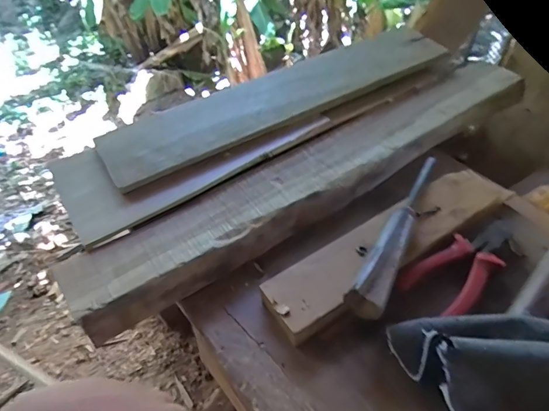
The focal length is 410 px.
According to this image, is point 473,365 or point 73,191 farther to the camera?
point 73,191

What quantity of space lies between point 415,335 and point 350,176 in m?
0.194

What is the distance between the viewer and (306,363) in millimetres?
348

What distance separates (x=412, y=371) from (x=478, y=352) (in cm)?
5.2

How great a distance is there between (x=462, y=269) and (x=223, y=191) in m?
0.253

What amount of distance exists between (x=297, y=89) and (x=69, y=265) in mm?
347

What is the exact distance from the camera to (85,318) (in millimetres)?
347

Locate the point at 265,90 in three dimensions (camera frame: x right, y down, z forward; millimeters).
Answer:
(-12, -150, 530)

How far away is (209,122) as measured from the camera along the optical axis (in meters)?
0.485

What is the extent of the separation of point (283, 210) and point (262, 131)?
0.116 metres

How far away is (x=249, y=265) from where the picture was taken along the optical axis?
0.424 metres

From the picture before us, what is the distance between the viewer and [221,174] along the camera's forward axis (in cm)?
46.0

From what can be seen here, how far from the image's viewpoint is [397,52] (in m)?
0.600

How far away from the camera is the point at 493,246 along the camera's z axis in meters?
0.402

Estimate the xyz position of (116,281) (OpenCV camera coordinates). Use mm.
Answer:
(-143, 69, 372)

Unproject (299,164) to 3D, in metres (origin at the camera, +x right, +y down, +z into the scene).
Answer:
(0.029, -0.047, 0.472)

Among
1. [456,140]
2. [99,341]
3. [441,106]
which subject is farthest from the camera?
[456,140]

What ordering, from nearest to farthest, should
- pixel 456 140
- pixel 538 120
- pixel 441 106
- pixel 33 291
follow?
pixel 441 106 < pixel 538 120 < pixel 456 140 < pixel 33 291

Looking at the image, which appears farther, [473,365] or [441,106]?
[441,106]

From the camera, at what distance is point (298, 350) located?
35.6cm

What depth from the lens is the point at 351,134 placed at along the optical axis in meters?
0.507

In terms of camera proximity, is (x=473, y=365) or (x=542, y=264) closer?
(x=473, y=365)

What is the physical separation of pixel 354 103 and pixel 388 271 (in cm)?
27.2
